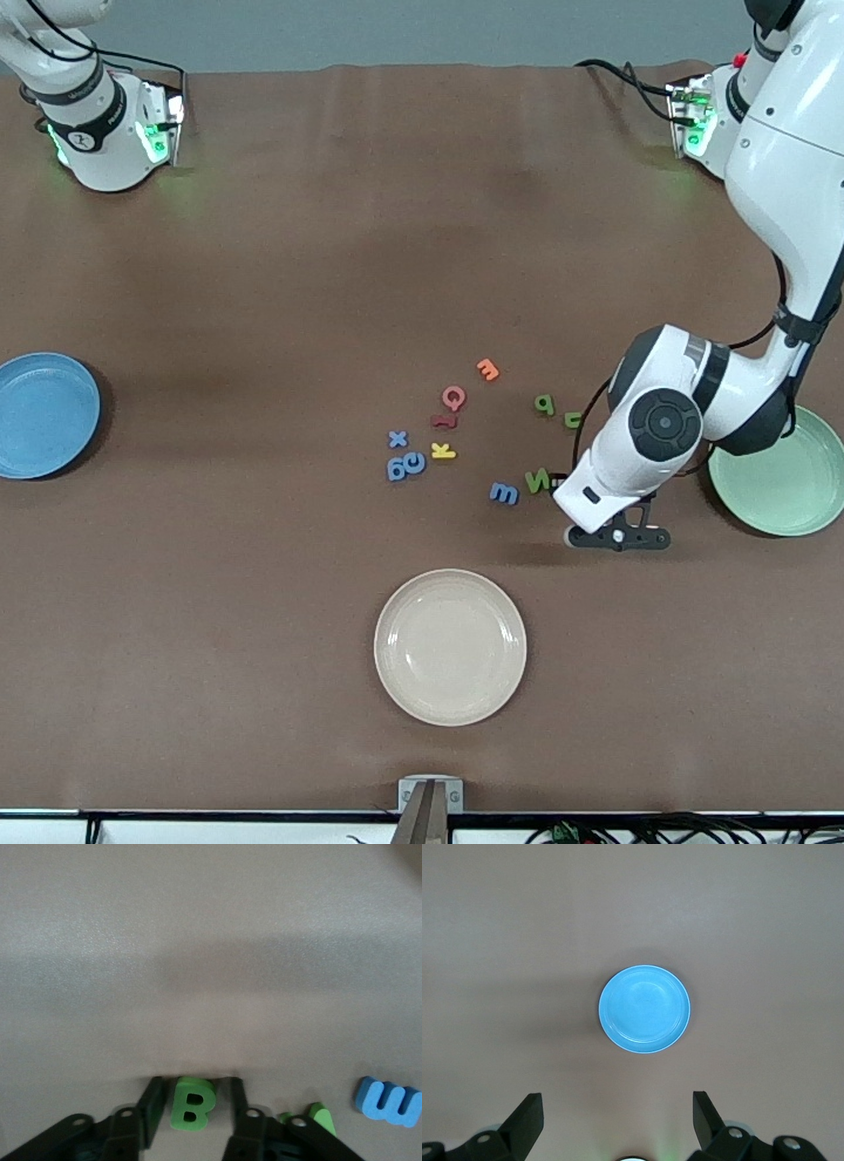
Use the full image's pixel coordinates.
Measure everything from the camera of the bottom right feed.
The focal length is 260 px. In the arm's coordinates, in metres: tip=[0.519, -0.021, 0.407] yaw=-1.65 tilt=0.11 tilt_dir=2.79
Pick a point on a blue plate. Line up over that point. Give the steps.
Blue plate: at (645, 1009)
Going straight down, the gripper lands at: (633, 989)
Offset right in the image: about 0.026 m
Offset up in the image: about -0.046 m
Image right, in the arm's axes = (cos(yaw), sin(yaw)) = (cos(-1.65), sin(-1.65)) = (-0.079, -0.997)
Image up, in the arm's axes = (-sin(yaw), cos(yaw)) = (0.997, -0.079)
Move = offset right * image right + offset up * image up = 0.026 * (-0.079, -0.997) + (-0.046) * (0.997, -0.079) = (-0.048, -0.022) m
New position = tip + move = (0.519, -0.021) + (-0.048, -0.022) = (0.471, -0.043) m
Length of the move = sqrt((-0.048)^2 + (-0.022)^2) = 0.053 m
Already lined up (within 0.02 m)? 0.053 >= 0.02, so no
